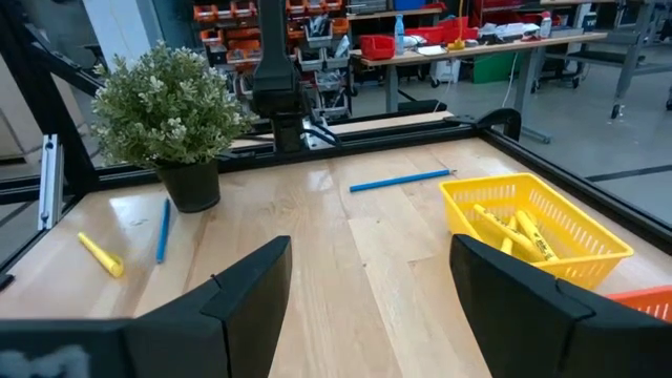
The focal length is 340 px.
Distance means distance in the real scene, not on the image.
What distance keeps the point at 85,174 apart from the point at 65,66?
0.585 feet

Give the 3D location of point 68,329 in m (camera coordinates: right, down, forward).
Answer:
(-0.028, 0.014, 0.034)

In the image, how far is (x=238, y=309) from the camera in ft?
0.21

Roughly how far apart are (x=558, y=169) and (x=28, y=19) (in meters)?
0.78

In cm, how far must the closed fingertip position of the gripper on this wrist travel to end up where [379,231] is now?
31.5

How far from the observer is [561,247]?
13.39 inches

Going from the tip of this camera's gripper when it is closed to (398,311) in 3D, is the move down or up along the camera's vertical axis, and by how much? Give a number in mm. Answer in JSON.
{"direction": "down", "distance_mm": 93}

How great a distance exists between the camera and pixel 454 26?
246.1cm

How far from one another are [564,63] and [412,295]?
537.5 cm

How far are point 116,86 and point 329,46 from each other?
1.99 metres

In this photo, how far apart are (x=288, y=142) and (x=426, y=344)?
1.433ft

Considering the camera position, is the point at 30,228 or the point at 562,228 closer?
the point at 562,228

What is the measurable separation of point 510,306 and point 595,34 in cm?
344.7

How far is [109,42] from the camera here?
4.05 meters

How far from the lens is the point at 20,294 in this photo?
0.37 metres

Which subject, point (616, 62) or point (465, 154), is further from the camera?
point (616, 62)

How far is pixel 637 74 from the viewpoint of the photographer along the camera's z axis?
305.7 cm

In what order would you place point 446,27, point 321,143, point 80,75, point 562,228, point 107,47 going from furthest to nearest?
point 107,47, point 446,27, point 321,143, point 80,75, point 562,228

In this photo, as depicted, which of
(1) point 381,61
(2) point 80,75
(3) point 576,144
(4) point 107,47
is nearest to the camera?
(2) point 80,75

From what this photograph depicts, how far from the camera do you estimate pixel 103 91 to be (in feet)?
1.26

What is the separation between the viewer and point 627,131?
285.0 cm

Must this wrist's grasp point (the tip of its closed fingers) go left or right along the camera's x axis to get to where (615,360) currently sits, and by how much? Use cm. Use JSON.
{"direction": "right", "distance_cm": 3.0}

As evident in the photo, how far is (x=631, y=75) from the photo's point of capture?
2999 mm

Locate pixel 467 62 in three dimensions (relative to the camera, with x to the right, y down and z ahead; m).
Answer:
(1.881, -1.840, 4.863)

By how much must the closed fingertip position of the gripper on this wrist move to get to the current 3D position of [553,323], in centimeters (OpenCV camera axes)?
(2.9, 0.6, -4.8)

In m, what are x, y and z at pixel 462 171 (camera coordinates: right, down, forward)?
(0.199, -0.029, 0.540)
